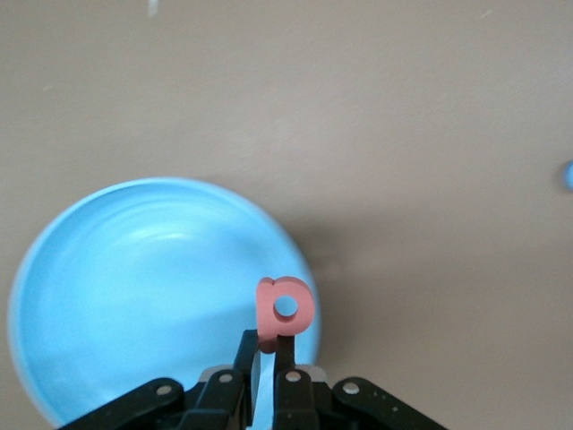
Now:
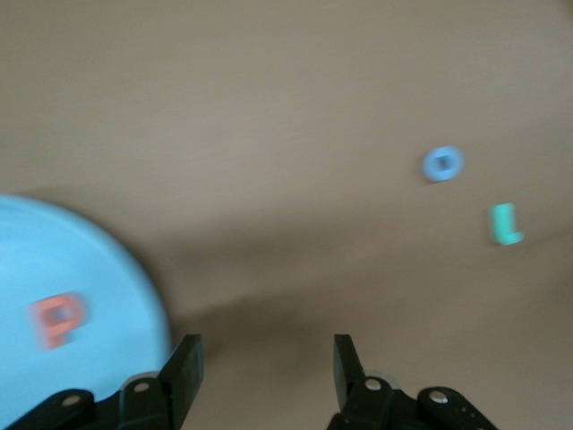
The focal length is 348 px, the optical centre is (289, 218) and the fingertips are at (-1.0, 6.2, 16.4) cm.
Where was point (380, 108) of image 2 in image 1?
[525, 116]
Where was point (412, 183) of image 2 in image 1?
[552, 191]
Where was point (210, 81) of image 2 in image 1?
[359, 84]
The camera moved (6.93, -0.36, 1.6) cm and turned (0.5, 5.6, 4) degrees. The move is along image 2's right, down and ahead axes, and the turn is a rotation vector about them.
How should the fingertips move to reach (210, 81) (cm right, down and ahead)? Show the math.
Match in image 1: (359, 84)
Lens distortion: small
Without the rotation = (359, 84) rotated by (-0.5, -5.6, -4) degrees = (315, 86)
Shift in x = 315 − 210 = 105 px
Pixels from centre = 315 − 289 = 26 px
Depth = (focal length × move right − pixels from centre × move ahead) / shift = (348 × 6.93 − 26 × 1.6) / 105 = (2411.64 − 41.6) / 105 = 2370.04 / 105 = 22.6 cm
Right of the camera = (x − centre x) × depth / focal length = (210 − 289) × 22.6 / 348 = -5.1 cm
Down from the camera = (y − centre y) × depth / focal length = (81 − 218) × 22.6 / 348 = -8.9 cm
From the fingertips = (right, down, depth) − fingertips = (-5.1, -8.9, 22.6) − (-1.0, 6.2, 16.4) = (-4.1, -15.1, 6.2) cm
Is that point where the fingertips would close? no
